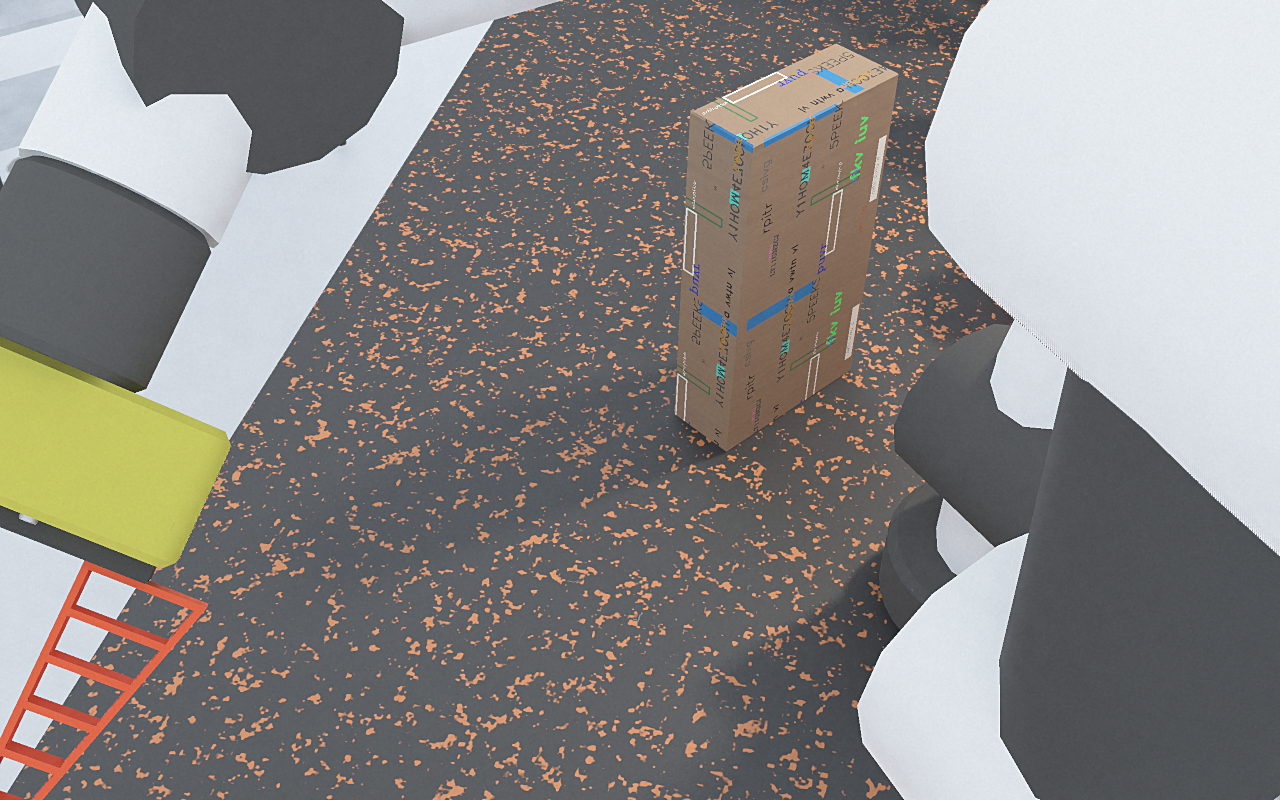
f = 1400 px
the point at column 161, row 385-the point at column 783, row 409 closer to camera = point at column 783, row 409
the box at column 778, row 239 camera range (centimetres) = 65.0
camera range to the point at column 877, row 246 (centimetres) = 85.7
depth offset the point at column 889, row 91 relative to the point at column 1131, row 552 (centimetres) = 35.0
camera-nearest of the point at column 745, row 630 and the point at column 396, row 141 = point at column 745, row 630
